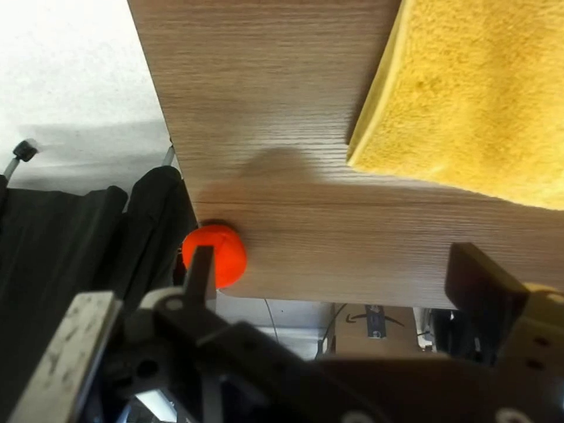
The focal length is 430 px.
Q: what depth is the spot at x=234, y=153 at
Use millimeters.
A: Around 292 mm
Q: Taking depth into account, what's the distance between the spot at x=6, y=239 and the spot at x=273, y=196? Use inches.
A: Around 41.2 in
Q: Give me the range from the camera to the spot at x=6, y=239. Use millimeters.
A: Around 1087 mm
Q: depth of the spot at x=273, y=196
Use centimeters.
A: Around 32.2 cm
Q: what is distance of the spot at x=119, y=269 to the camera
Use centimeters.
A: Around 96.2 cm
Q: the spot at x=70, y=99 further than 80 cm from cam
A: Yes
